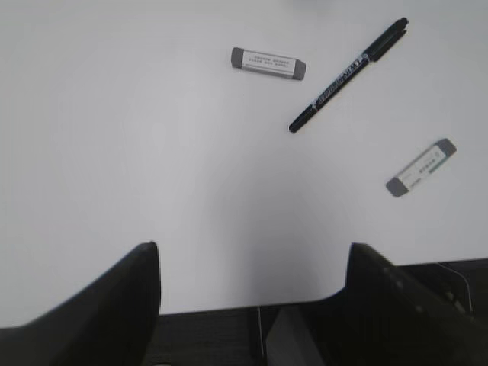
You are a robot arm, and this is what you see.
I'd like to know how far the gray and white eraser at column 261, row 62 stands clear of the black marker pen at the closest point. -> ~2.1 cm
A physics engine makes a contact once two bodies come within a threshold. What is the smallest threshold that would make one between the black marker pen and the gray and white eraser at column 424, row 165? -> ~8.6 cm
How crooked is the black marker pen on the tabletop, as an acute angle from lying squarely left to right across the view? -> ~44°
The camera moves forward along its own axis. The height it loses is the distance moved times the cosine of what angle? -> ~1°
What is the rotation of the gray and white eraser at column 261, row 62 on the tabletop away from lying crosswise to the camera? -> ~11°
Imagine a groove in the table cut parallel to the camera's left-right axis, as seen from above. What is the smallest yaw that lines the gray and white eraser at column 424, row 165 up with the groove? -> ~40°
